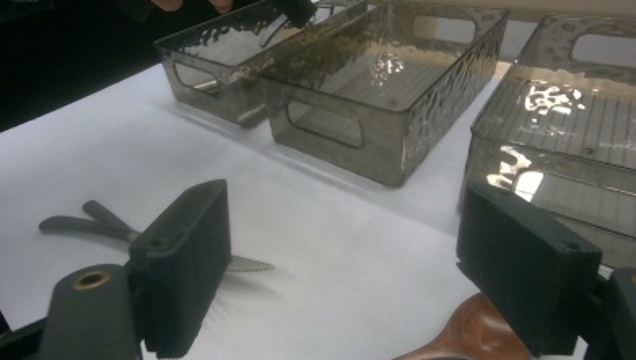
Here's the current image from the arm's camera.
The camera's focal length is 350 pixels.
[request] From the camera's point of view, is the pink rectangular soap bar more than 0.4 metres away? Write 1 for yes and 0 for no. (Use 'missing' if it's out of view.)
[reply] missing
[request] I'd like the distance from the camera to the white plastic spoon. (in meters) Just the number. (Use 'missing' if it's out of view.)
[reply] missing
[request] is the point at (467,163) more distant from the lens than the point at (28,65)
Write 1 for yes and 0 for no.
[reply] 0
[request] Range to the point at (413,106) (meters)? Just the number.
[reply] 0.264
